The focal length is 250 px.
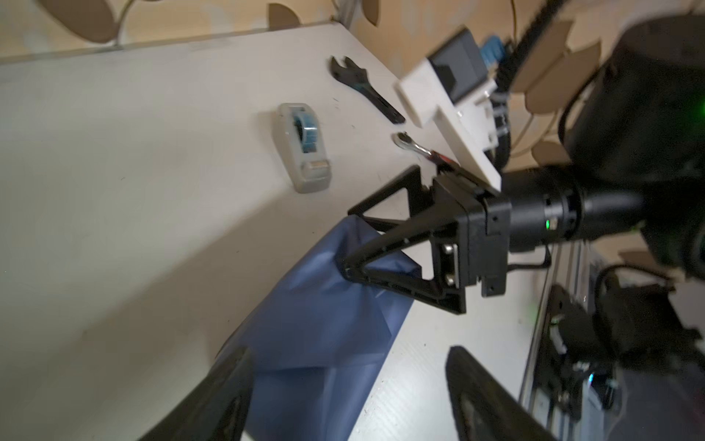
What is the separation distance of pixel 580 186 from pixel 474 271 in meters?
0.089

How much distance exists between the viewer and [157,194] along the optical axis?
0.277 m

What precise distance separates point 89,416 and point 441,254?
283 millimetres

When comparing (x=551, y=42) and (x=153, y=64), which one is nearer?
(x=153, y=64)

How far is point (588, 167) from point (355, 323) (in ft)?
0.546

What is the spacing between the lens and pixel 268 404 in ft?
0.388

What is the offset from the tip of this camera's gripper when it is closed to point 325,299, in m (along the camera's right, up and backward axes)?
(-0.015, 0.005, -0.058)

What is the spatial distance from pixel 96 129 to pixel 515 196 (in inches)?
17.17

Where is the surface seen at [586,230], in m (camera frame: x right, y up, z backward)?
(0.156, -0.007, -0.163)

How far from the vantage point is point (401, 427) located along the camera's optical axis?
0.257 m

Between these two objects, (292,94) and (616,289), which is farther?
(292,94)

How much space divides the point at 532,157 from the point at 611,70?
0.546 meters

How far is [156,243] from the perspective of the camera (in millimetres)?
254

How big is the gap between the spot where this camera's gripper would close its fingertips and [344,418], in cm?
5.1

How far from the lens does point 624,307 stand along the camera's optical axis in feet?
0.990

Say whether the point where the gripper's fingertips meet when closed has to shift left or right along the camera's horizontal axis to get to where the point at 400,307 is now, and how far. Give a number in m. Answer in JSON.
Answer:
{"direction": "right", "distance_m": 0.035}

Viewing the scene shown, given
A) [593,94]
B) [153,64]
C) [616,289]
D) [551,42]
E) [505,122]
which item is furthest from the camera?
[551,42]

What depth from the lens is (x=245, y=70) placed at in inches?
16.64

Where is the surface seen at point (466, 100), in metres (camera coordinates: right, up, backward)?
(0.069, 0.067, -0.147)

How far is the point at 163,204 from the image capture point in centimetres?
27.5

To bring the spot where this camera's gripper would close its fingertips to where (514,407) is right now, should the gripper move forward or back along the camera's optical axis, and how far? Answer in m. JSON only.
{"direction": "back", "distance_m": 0.030}

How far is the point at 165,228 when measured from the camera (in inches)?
10.38

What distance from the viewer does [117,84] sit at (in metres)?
0.324

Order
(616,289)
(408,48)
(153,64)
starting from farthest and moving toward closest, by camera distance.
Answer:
(408,48) → (153,64) → (616,289)

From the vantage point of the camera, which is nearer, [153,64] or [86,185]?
[86,185]

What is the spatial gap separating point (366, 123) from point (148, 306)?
411 millimetres

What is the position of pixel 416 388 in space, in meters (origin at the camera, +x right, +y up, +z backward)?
(0.073, -0.180, -0.280)
